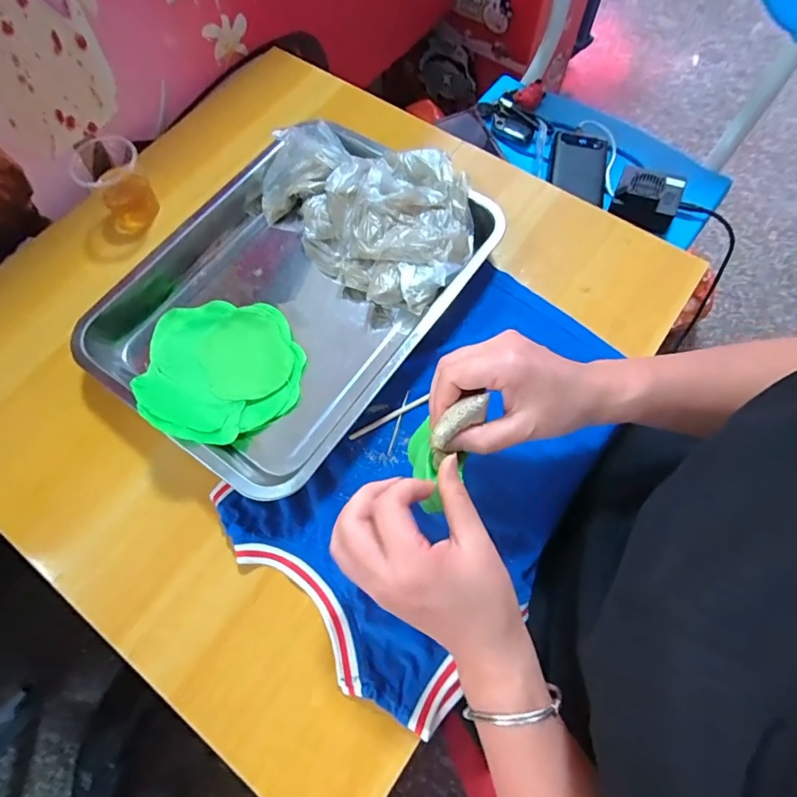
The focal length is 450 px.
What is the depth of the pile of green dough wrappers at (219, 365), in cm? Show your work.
Edge pixels: (130, 382), (302, 381)
Actual span ≈ 15.0 cm
Span in pixels = √((302 − 130)² + (382 − 381)²) = 172 px
Depth = focal length × actual span / span in pixels = 450 × 15.0 / 172 = 39.2 cm
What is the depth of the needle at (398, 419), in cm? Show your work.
Edge pixels: (409, 390), (387, 456)
Actual span ≈ 6.1 cm
Span in pixels = √((409 − 387)² + (456 − 390)²) = 70 px
Depth = focal length × actual span / span in pixels = 450 × 6.1 / 70 = 39.2 cm
